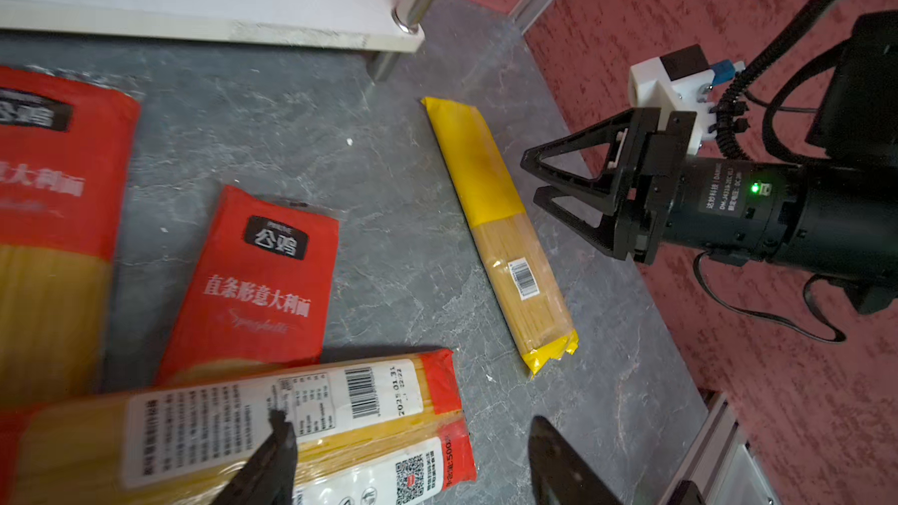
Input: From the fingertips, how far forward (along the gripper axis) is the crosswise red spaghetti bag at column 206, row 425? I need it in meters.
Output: Looks like 0.043 meters.
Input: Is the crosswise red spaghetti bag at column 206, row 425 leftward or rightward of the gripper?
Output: The answer is left.
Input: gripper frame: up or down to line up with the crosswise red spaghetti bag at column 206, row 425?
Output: You'd move down.
